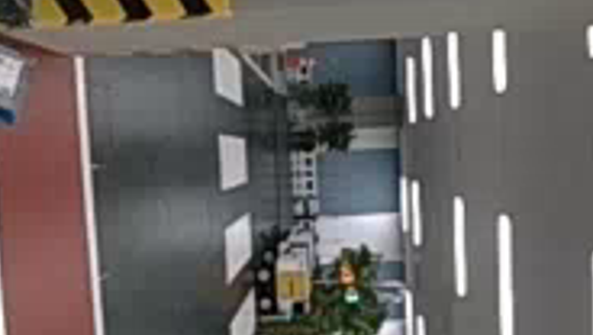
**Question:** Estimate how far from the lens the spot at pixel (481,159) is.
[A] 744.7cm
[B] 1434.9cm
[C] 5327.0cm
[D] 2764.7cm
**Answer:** [A] 744.7cm

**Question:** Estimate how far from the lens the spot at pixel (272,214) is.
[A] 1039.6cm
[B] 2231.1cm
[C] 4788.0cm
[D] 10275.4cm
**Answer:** [A] 1039.6cm

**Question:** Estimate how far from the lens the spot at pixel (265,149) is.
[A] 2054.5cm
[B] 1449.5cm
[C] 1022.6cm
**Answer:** [C] 1022.6cm

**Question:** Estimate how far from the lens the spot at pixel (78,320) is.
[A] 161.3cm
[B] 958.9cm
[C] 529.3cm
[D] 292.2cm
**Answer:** [D] 292.2cm

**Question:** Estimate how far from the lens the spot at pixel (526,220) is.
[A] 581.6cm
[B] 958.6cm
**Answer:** [A] 581.6cm

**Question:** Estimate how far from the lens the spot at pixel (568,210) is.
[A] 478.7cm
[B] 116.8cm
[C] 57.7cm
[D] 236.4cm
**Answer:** [A] 478.7cm

